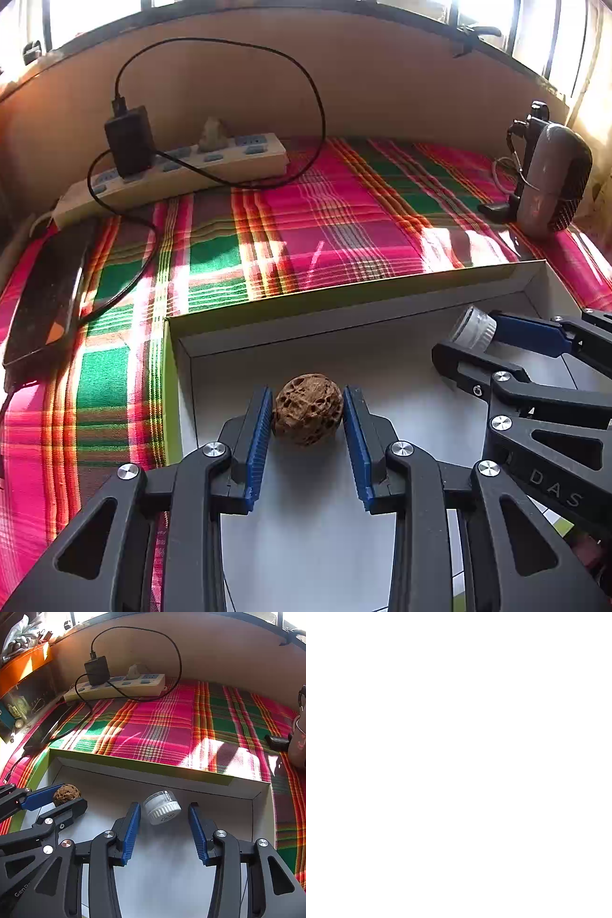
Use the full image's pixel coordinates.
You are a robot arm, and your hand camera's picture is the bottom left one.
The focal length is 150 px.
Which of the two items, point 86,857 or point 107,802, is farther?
point 107,802

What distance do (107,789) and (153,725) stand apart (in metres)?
0.11

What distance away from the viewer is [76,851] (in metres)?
0.06

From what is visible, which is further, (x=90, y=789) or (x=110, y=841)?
(x=90, y=789)

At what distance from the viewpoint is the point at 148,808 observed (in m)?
0.11

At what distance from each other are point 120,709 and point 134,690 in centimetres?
5.4

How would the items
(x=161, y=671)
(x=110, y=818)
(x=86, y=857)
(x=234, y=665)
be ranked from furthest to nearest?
(x=161, y=671), (x=234, y=665), (x=110, y=818), (x=86, y=857)

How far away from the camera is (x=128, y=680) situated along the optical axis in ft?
0.90

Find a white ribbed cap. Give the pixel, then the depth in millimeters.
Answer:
(161, 810), 101 millimeters

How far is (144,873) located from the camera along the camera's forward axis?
9.5 cm

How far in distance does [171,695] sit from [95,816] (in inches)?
9.78

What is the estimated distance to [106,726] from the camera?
21.3 cm

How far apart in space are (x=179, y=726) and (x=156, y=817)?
141mm

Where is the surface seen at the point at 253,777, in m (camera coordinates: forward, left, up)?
(0.139, -0.116, -0.014)

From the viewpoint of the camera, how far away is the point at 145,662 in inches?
12.22

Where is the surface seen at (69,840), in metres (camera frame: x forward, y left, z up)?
(0.067, 0.051, -0.044)

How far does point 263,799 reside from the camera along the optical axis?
97mm

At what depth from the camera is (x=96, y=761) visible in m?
0.14
